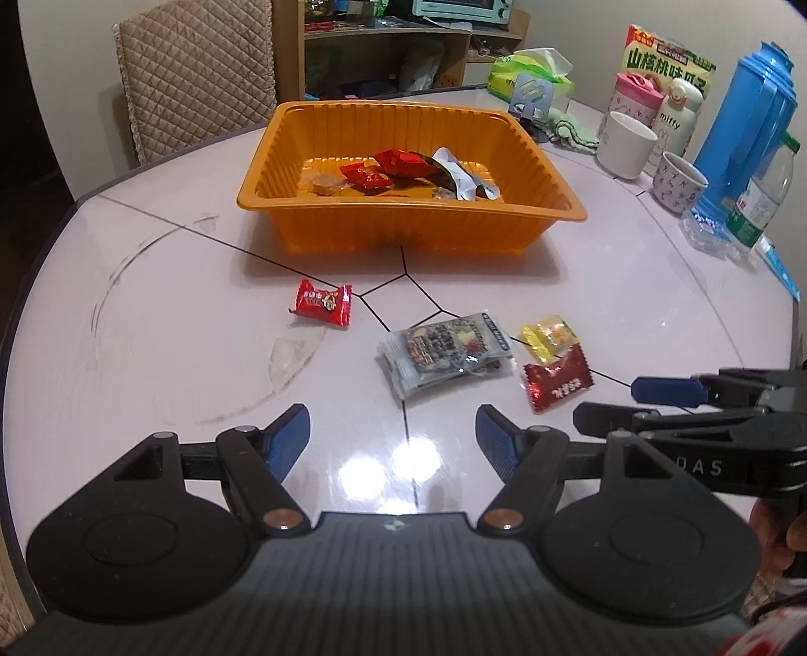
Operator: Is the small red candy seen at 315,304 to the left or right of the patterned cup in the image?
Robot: Left
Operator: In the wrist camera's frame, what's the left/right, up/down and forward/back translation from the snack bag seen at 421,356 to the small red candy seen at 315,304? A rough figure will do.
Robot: 7 centimetres left, 3 centimetres up and 3 centimetres forward
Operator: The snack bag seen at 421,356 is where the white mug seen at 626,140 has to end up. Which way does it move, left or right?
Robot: Left
